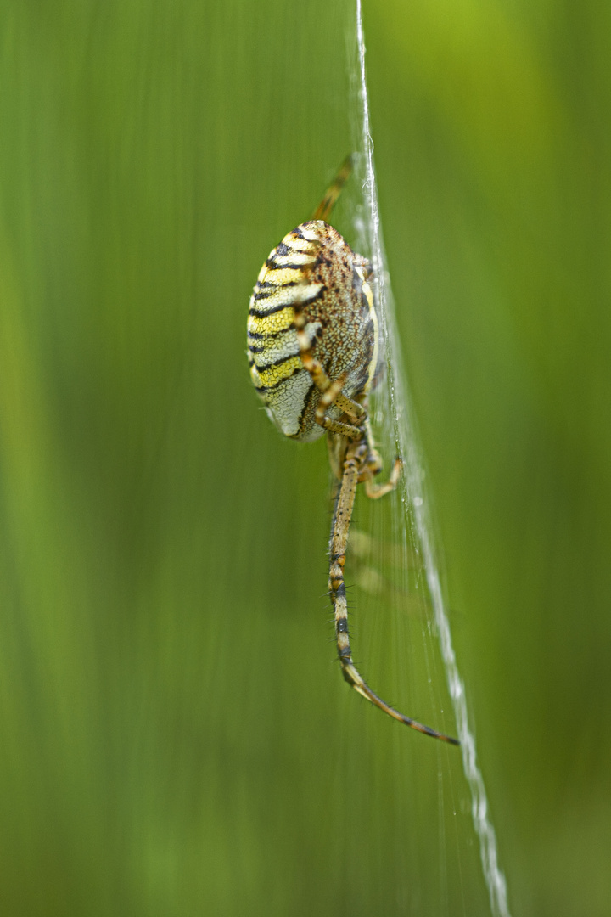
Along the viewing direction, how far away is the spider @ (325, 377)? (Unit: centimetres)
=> Estimated at 5.9 cm.
